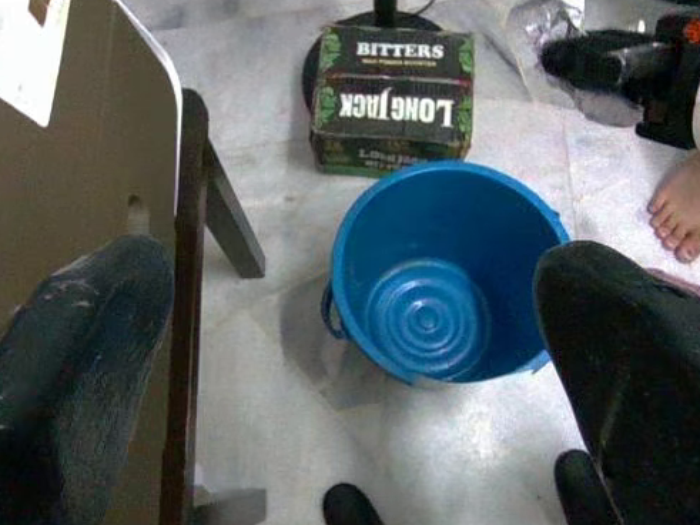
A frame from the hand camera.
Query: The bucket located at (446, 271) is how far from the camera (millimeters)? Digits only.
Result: 875
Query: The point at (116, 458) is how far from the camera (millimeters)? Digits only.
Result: 80
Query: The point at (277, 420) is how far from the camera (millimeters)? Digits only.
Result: 829
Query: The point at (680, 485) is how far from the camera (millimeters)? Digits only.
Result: 69
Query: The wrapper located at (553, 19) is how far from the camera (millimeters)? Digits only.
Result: 321
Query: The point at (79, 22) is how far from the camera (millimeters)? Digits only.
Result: 287
